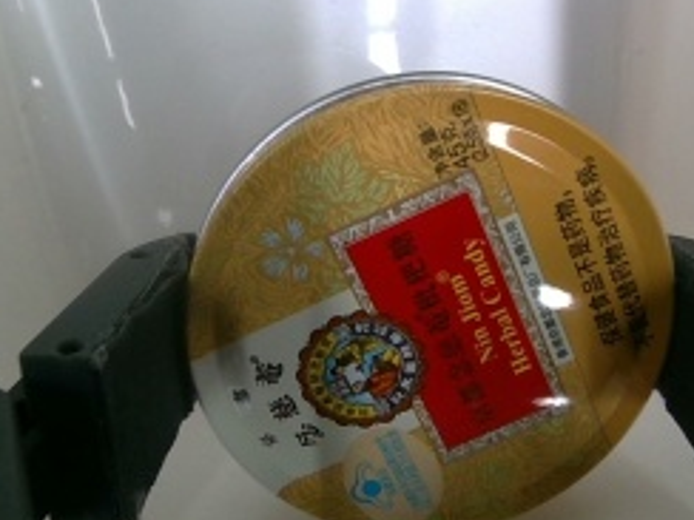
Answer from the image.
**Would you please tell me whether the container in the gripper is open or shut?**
It looks shut.

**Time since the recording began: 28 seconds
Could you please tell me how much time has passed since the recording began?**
28 seconds have passed since the recording began.

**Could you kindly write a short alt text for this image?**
Dark gripper fingers hold a round gold tin of herbal candy against a pale, shiny background.

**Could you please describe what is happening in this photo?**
A round, mostly gold tin of Nin Jiom Herbal Candy is held between two dark gripper fingers. Its lid has a red panel, a round emblem and Chinese text. The background is a plain, shiny, pale surface with some bright reflections.

**Give me the depth of the round candy tin seen at [430, 305]. Tell me briefly.**
7.3 cm from the camera.

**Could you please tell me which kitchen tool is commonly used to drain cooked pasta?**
A colander.

